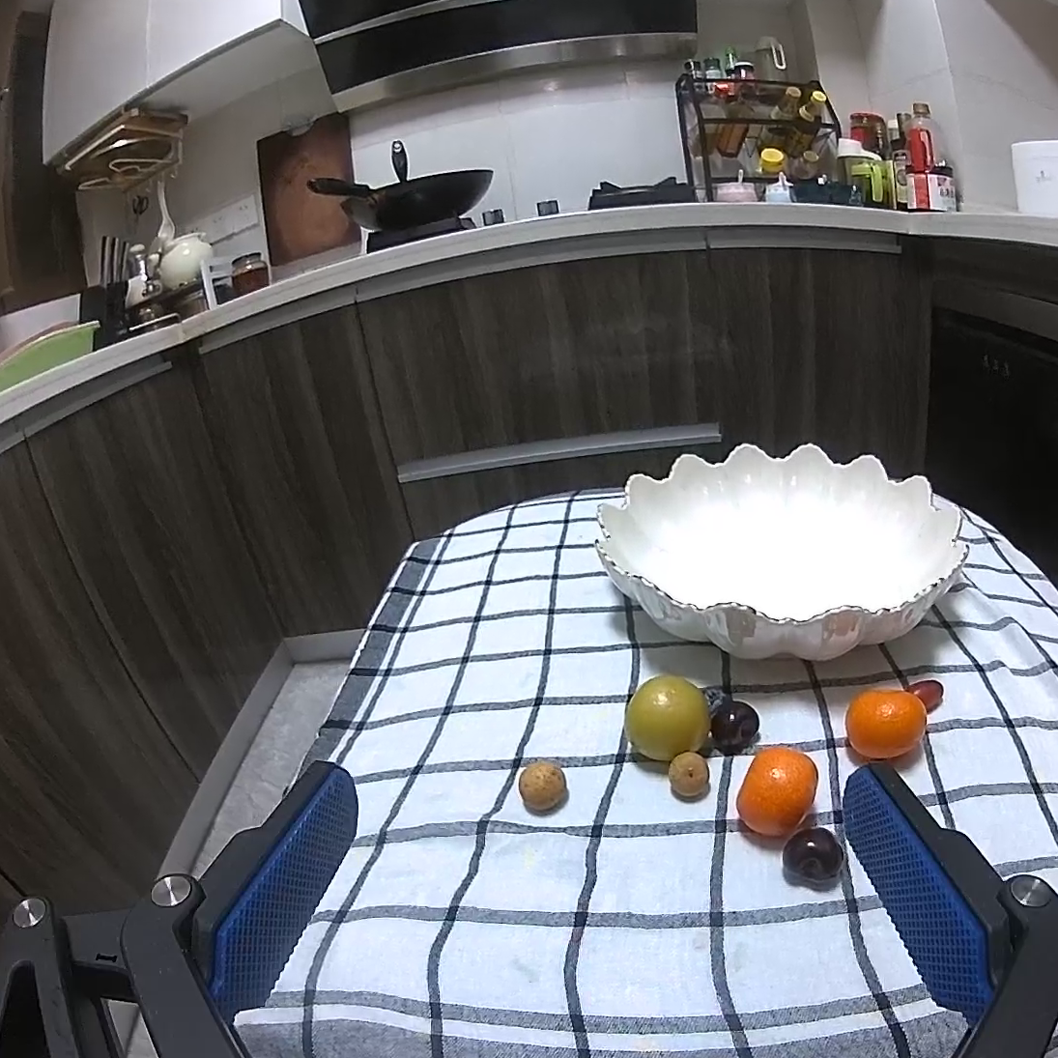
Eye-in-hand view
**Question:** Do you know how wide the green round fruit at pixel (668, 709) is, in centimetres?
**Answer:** 4.4 centimetres

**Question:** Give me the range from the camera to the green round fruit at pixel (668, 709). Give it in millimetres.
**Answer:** 306 millimetres

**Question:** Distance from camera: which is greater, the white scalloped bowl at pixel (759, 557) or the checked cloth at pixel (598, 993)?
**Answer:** the white scalloped bowl

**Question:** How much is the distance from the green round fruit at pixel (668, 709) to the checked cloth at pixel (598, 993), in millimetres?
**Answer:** 149 millimetres

